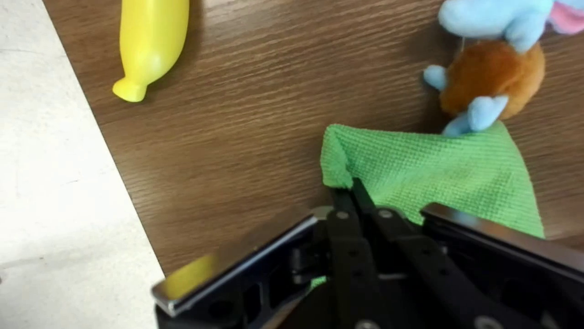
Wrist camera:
Prompt: camera to point x=195, y=264 distance pls
Give it in centimeters. Leave out the unit.
Response: 9.9

Prompt: Find the smooth yellow banana. Give the pixel, then the depth in centimeters.
Response: x=152, y=40, 17.0 cm

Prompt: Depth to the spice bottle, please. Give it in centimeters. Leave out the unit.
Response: Spice bottle not visible

